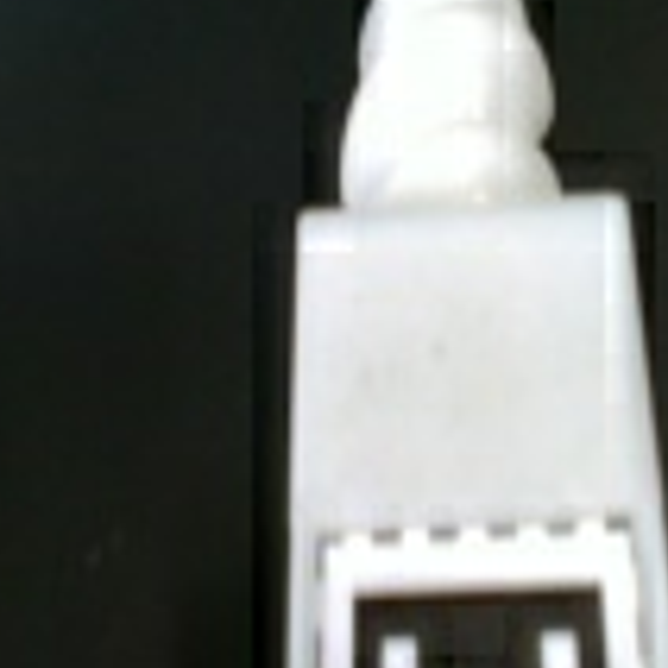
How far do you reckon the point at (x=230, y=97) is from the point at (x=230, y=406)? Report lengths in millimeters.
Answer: roughly 30 mm
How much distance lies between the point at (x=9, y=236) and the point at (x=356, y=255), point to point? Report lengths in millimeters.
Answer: roughly 71 mm
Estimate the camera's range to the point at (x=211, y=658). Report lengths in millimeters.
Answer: roughly 115 mm
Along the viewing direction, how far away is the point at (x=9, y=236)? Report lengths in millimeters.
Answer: roughly 138 mm
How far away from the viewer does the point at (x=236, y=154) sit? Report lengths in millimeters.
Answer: roughly 139 mm
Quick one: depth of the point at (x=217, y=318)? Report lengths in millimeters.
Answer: roughly 130 mm
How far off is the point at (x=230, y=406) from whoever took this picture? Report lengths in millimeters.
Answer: roughly 126 mm
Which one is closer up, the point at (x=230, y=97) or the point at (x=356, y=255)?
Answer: the point at (x=356, y=255)
